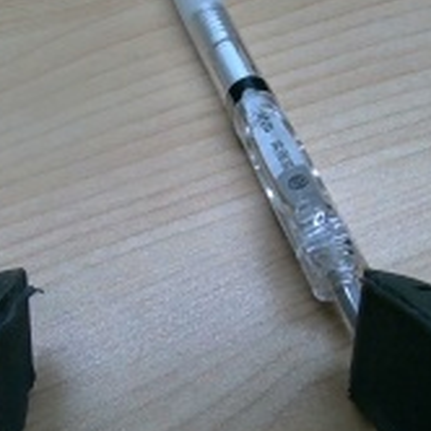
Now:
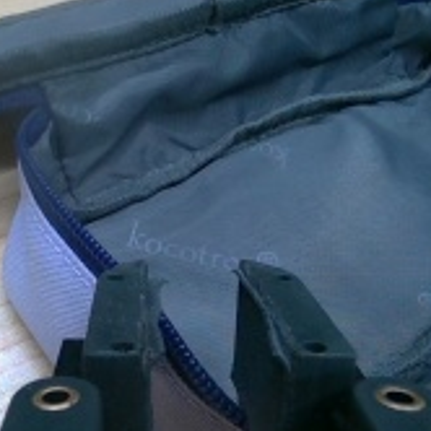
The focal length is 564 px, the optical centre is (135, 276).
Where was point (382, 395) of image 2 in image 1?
on the gripper
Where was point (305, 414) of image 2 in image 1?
on the gripper
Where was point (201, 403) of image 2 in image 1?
moved
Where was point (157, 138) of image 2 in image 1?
out of view
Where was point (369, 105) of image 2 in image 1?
out of view
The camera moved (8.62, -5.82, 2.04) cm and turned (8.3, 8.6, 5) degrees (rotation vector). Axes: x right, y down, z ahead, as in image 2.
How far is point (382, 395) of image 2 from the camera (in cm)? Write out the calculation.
Match in image 1: it moves with the camera, so can't triangulate
Estimated depth ≈ 6.8 cm
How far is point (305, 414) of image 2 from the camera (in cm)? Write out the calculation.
Match in image 1: it moves with the camera, so can't triangulate
Estimated depth ≈ 7.3 cm
